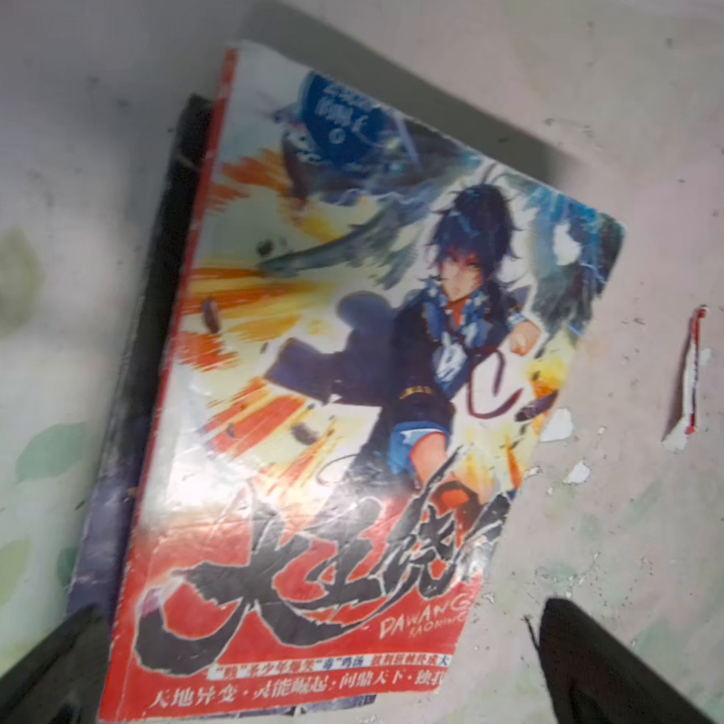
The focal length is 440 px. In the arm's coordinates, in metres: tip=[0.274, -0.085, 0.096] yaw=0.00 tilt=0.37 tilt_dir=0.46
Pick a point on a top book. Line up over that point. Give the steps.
Top book: at (393, 280)
Spot straight below the gripper: (260, 479)
Error right in the image ≈ 0.045 m
Error up in the image ≈ 0.059 m
Image right, in the arm's axes = (cos(yaw), sin(yaw)) = (cos(0.00), sin(0.00)) = (1.000, 0.000)
Image up, in the arm's axes = (-sin(yaw), cos(yaw)) = (0.000, 1.000)
Move = error right × image right + error up × image up = 0.045 × (1.000, 0.000) + 0.059 × (0.000, 1.000) = (0.045, 0.059) m
Goal = tip + move = (0.274, -0.085) + (0.045, 0.059) = (0.319, -0.026) m
Distance to move = √(0.045² + 0.059²) = 0.074 m
Already lined up (within 0.02 m)? 0.074 ≥ 0.02, so no
